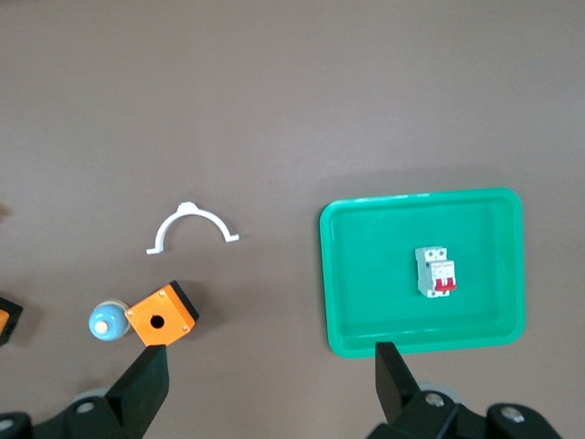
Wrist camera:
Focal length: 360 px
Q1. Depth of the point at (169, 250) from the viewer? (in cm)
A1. 59 centimeters.

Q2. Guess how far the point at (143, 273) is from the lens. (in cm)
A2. 60 centimeters.

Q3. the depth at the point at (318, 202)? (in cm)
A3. 59 centimeters.

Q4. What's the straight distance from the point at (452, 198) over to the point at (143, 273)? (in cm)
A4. 53 centimeters.

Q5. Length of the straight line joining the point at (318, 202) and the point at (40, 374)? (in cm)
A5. 56 centimeters.

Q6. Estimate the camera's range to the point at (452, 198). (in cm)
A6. 57 centimeters.

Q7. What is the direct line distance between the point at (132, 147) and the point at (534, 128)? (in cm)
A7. 67 centimeters.

